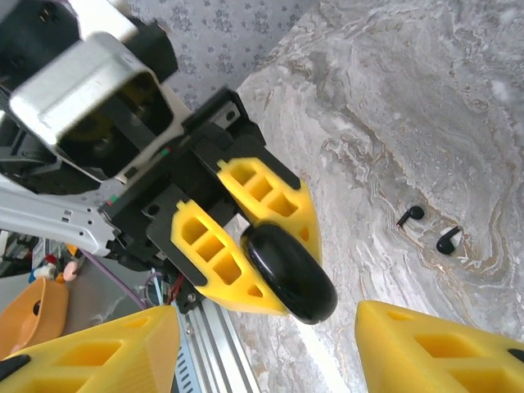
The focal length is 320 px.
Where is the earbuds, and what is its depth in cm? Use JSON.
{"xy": [409, 214], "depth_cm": 36.1}
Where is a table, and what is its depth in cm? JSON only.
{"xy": [393, 98], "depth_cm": 44.6}
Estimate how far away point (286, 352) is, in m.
0.394
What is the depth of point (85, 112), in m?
0.098
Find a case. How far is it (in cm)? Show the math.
Position in the image: (291, 275)
Endpoints: (253, 226), (328, 317)
Apparent size = √((328 − 253)² + (317 − 226)²) = 118 px
Physical size ≈ 4.5 cm
Distance = focal length × physical size ÷ apparent size = 320 × 4.5 ÷ 118 = 12.2 cm
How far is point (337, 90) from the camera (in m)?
0.517
